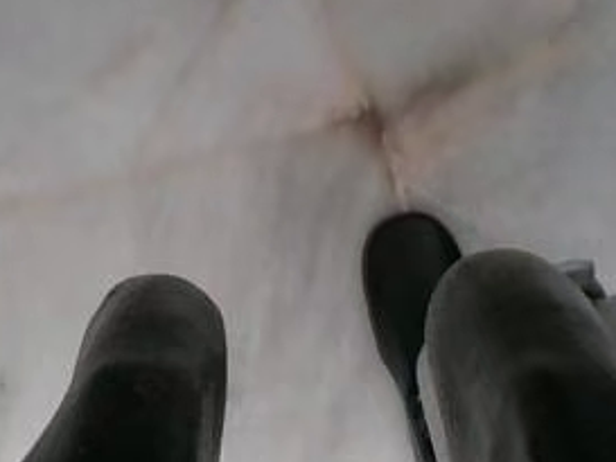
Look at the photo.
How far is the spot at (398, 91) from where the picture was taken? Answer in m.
About 0.624m.
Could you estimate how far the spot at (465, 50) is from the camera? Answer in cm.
The depth is 62.1cm.
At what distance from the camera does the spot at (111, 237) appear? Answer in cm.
The depth is 63.8cm.
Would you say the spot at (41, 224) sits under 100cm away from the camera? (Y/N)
Y
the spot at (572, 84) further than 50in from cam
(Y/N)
N
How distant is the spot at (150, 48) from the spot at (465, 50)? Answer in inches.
About 8.4in apart.
